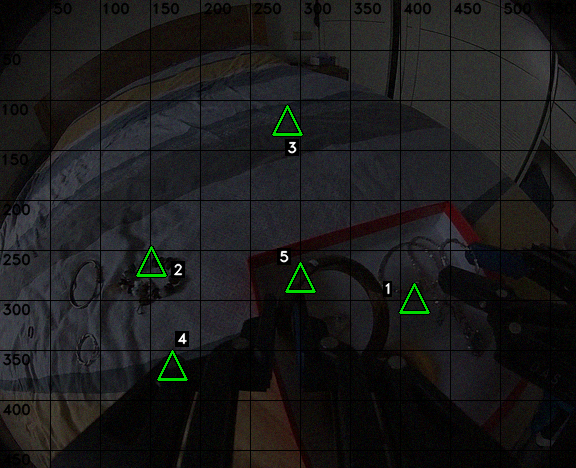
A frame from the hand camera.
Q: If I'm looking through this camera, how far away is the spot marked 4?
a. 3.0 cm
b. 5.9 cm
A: b
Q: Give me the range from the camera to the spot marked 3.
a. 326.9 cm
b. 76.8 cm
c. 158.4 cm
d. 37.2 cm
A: d
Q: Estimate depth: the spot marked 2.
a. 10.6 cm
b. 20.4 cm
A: b
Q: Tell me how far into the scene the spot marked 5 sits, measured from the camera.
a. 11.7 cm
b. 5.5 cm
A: a
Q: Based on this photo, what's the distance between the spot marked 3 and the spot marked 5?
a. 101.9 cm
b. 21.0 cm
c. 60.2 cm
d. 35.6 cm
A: d
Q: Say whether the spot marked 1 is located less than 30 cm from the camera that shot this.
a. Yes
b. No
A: a
